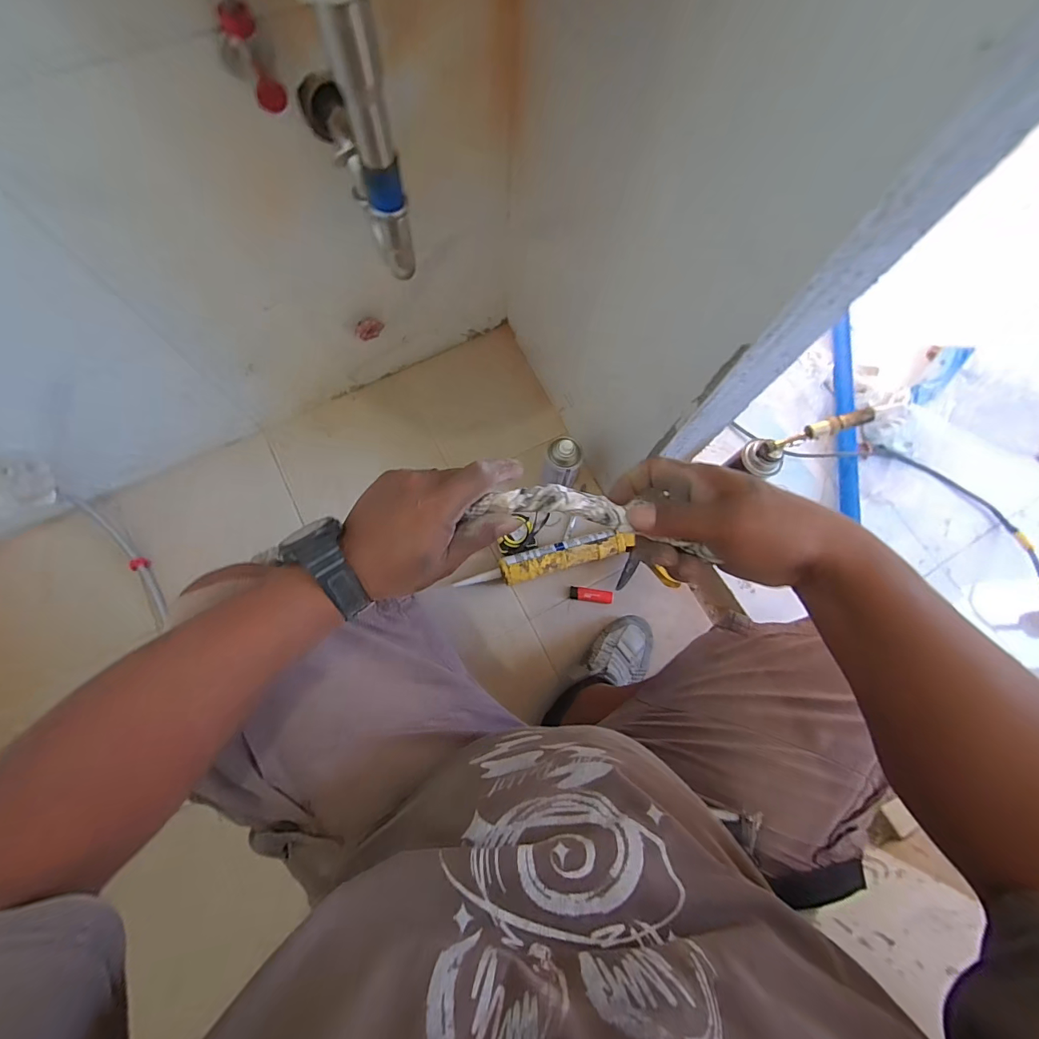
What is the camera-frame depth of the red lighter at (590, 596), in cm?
83.8
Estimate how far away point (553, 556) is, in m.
0.799
